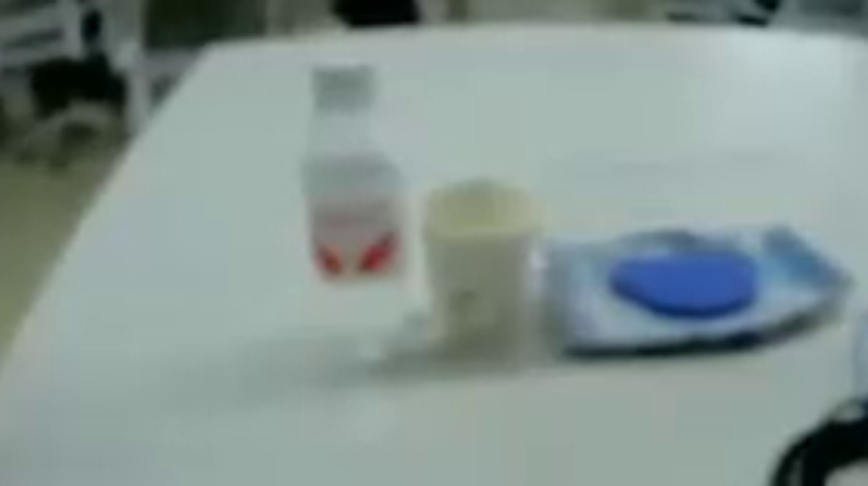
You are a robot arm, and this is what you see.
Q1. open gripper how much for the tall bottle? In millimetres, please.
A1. approx. 47 millimeters

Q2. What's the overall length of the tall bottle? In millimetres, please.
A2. approx. 111 millimeters

